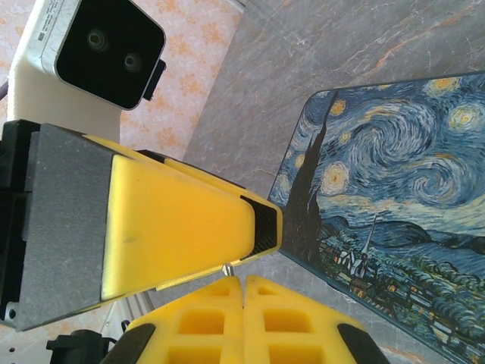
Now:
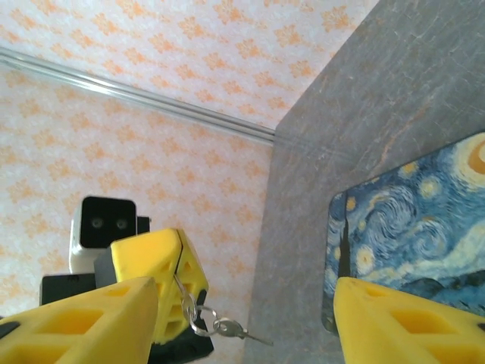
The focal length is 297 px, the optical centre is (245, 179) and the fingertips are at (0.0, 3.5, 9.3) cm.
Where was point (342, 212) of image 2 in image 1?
[322, 115]
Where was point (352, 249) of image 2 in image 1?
[321, 161]
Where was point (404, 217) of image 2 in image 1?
[409, 144]
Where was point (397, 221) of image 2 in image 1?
[397, 147]
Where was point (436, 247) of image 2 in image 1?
[441, 193]
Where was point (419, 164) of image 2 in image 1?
[462, 83]
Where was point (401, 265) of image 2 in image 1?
[382, 199]
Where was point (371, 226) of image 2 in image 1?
[357, 142]
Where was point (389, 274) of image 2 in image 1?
[361, 204]
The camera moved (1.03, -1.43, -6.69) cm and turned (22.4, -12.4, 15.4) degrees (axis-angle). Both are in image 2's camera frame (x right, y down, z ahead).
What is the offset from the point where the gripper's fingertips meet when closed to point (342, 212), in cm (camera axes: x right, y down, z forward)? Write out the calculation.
In image 1: (322, 115)
Lens distortion: small
With the camera's turn undone = (322, 115) rotated by (-22.4, 12.4, -15.4) degrees = (388, 203)
Disparity in x = 388 - 342 = 46 px
Pixels from centre = 388 - 245 = 143 px
Depth = (focal length * move right - pixels from centre * move ahead) / disparity = (297 * 1.03 - 143 * (-6.69)) / 46 = (305.91 - (-956.67)) / 46 = 1262.58 / 46 = 27.4 cm
Right of the camera = (x - centre x) * depth / focal length = (342 - 245) * 27.4 / 297 = 8.9 cm
Down from the camera = (y - centre y) * depth / focal length = (212 - 179) * 27.4 / 297 = 3.0 cm
Offset = (right, down, depth) - fingertips = (8.9, 3.0, 27.4) - (0.0, 3.5, 9.3) = (8.9, -0.5, 18.1) cm
Between the fingers? no
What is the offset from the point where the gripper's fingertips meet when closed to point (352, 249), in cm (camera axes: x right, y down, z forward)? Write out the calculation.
In image 1: (321, 161)
Lens distortion: small
With the camera's turn undone = (321, 161) rotated by (-22.4, 12.4, -15.4) degrees = (408, 251)
Disparity in x = 408 - 352 = 56 px
Pixels from centre = 408 - 245 = 163 px
Depth = (focal length * move right - pixels from centre * move ahead) / disparity = (297 * 1.03 - 163 * (-6.69)) / 56 = (305.91 - (-1090.47)) / 56 = 1396.38 / 56 = 24.9 cm
Right of the camera = (x - centre x) * depth / focal length = (352 - 245) * 24.9 / 297 = 9.0 cm
Down from the camera = (y - centre y) * depth / focal length = (249 - 179) * 24.9 / 297 = 5.9 cm
Offset = (right, down, depth) - fingertips = (9.0, 5.9, 24.9) - (0.0, 3.5, 9.3) = (9.0, 2.4, 15.6) cm
Between the fingers? no
